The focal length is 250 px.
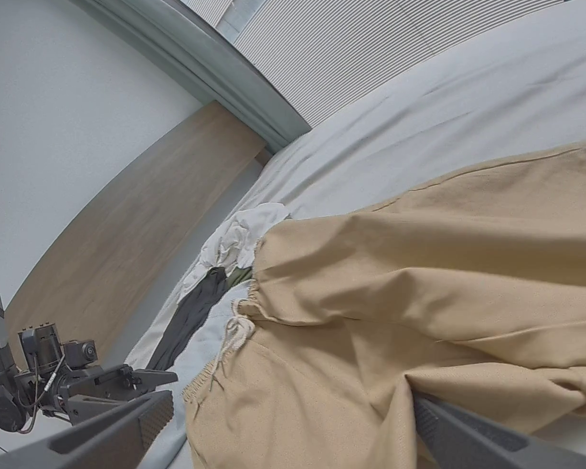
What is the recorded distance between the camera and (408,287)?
134 mm

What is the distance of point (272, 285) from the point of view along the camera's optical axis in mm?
263

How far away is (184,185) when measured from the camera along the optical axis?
103.6 centimetres

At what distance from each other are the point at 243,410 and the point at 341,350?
13.1 centimetres

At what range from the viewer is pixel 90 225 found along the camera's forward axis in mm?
761

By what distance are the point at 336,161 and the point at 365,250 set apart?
1.271 ft

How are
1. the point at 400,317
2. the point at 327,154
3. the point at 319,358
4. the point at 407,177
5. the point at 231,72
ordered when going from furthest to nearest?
the point at 231,72
the point at 327,154
the point at 407,177
the point at 319,358
the point at 400,317

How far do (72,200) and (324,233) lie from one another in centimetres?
105.3

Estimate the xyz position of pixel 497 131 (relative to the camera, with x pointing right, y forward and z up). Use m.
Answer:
(0.242, 0.237, 0.131)

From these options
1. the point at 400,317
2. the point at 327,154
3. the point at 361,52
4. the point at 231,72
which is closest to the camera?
the point at 400,317

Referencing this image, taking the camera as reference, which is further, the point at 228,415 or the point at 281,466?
the point at 228,415

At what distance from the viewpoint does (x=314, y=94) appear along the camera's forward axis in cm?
116.3

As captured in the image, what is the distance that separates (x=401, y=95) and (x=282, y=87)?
79.0cm

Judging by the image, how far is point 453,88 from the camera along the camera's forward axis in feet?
1.328

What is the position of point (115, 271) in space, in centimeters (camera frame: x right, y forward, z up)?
(-64.7, 77.2, -11.5)

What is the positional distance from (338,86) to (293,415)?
4.151 feet

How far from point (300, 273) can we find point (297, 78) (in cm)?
120.9

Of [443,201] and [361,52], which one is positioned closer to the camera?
[443,201]

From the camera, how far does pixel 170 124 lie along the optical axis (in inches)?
44.93

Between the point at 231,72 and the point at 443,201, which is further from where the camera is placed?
the point at 231,72

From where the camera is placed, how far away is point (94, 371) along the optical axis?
8.30 inches

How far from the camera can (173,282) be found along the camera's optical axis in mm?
902

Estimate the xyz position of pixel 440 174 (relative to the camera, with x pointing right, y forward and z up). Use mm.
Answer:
(173, 267, 75)
